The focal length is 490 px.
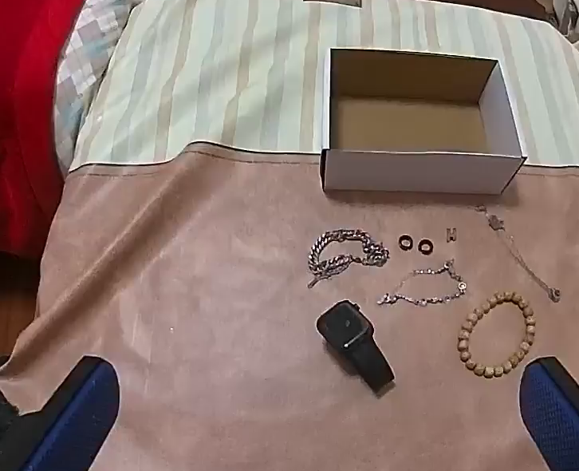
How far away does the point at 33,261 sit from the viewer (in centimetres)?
91.4

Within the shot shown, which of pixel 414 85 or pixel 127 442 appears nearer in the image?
pixel 127 442

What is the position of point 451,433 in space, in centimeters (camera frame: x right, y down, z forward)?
(13.2, 16.5, 36.5)

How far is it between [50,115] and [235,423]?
0.380 m

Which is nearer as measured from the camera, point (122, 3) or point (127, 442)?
point (127, 442)

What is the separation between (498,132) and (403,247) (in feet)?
0.497

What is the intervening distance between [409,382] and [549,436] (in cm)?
30.5

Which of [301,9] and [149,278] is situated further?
[301,9]

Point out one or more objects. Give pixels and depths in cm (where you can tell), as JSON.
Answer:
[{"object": "thin necklace", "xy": [536, 279]}, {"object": "chunky silver chain", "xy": [347, 252]}, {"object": "thin silver bracelet", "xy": [425, 288]}, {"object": "cloth-covered table", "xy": [194, 314], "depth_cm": 41.4}, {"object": "empty white cardboard box", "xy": [421, 155], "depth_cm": 39.4}, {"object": "wooden bead bracelet", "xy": [498, 334]}]

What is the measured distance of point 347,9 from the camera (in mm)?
552

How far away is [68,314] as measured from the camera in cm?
40.2

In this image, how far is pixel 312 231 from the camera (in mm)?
443

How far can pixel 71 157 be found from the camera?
0.518 meters

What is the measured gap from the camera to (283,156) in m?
0.476

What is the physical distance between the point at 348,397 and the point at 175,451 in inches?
5.88

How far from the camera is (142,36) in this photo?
54.3 centimetres

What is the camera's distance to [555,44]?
52.4 centimetres

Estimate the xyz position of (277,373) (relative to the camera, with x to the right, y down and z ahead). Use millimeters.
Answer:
(-11, 114, 393)
